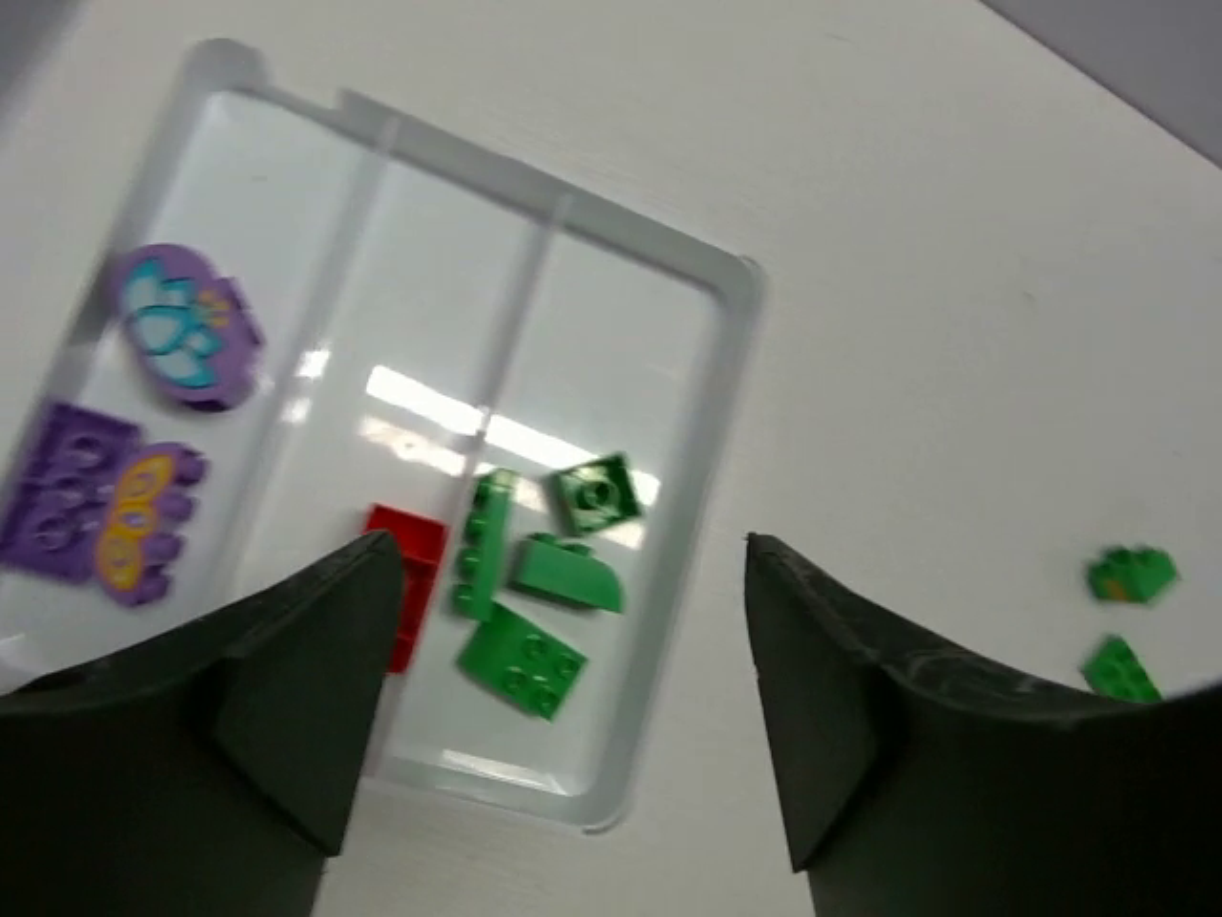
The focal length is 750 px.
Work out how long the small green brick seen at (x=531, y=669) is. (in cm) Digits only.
4.8
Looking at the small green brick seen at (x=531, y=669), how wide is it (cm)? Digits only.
3.3
